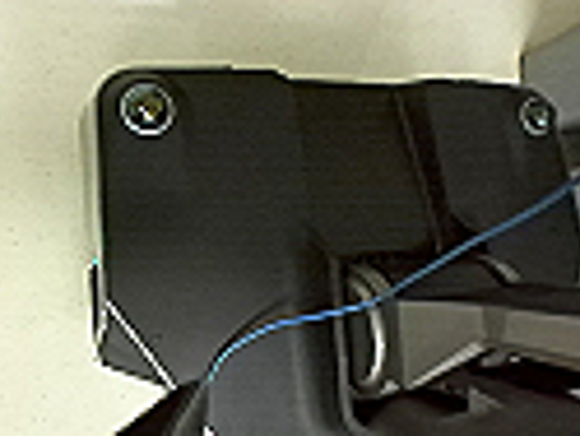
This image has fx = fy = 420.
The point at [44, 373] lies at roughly 0.63 m from the camera.
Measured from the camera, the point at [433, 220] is 0.56 m away.
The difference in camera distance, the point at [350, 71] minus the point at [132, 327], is 0.47 m.
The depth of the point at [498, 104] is 0.61 m.
